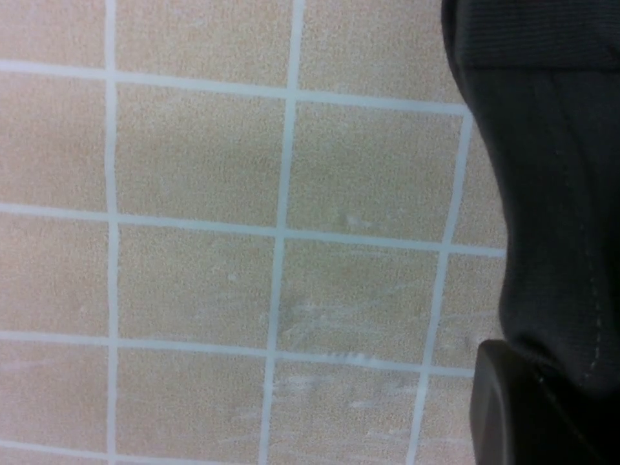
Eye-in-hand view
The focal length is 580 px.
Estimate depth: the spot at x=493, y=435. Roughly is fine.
10 centimeters

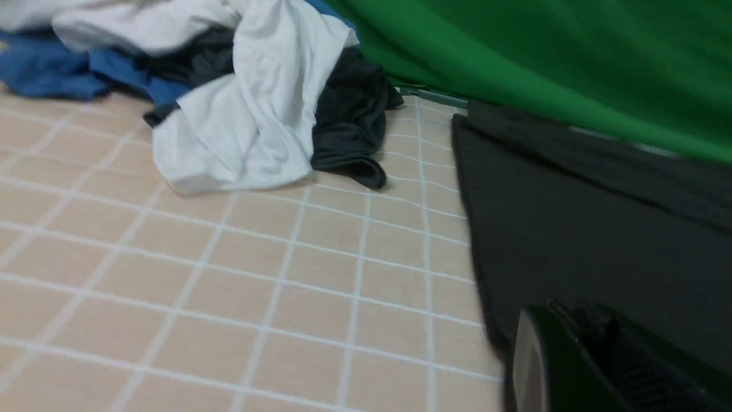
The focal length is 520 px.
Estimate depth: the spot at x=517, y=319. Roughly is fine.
34 centimeters

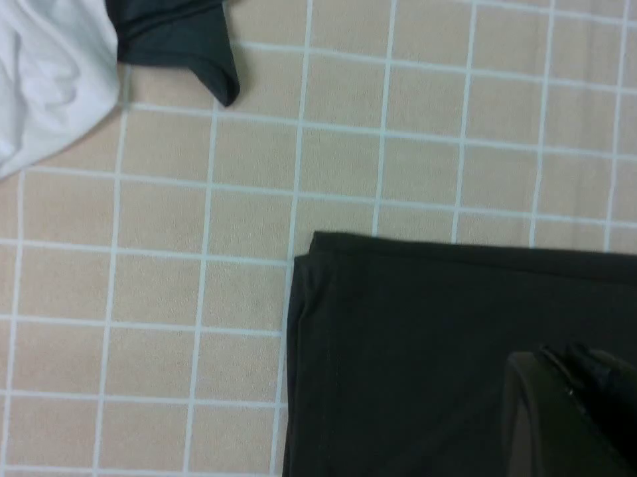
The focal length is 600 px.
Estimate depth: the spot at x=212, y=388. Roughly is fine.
34 centimeters

